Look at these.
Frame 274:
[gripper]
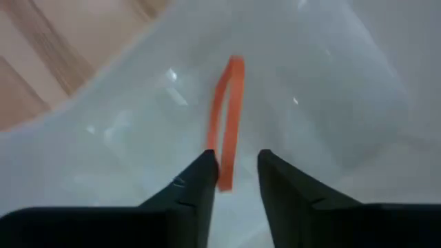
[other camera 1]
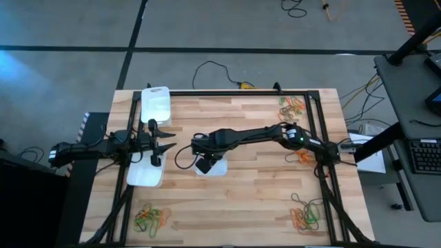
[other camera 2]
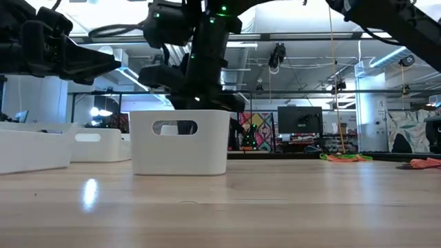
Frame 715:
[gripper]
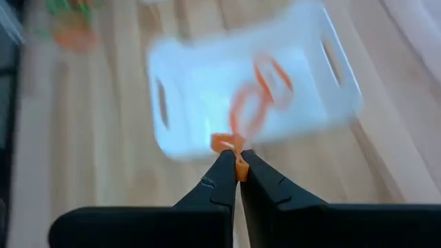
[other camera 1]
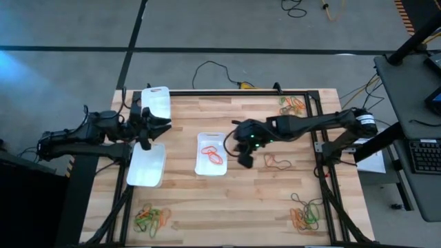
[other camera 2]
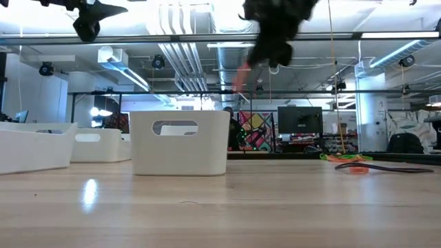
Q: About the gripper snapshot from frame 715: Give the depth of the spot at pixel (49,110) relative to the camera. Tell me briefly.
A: Depth: 36.2 cm.
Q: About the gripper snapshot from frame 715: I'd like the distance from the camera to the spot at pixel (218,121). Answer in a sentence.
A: It's 29.5 cm away.
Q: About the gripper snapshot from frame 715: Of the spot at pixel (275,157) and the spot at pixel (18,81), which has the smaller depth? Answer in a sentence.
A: It looks like the spot at pixel (275,157) is nearer.
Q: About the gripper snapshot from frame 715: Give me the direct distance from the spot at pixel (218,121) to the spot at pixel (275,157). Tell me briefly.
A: Somewhere around 8.4 cm.
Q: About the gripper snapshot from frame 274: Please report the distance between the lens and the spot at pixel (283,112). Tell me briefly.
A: 14.5 cm.
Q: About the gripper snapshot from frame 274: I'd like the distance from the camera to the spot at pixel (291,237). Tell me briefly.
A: Looks like 7.2 cm.
